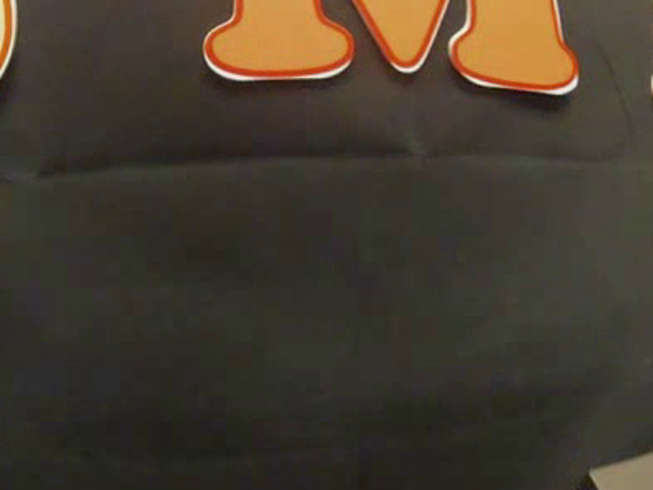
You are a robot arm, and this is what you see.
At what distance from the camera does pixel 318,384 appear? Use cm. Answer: In this image, the depth of pixel 318,384 is roughly 54.3 cm.
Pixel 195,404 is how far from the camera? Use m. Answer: The distance between the lens and pixel 195,404 is 0.517 m.
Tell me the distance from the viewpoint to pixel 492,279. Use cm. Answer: The camera sees pixel 492,279 at a depth of 55.0 cm.
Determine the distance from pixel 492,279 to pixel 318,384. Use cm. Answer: The distance of pixel 492,279 from pixel 318,384 is about 22.5 cm.
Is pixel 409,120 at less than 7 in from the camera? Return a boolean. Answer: false
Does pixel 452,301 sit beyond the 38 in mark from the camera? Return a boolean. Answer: false
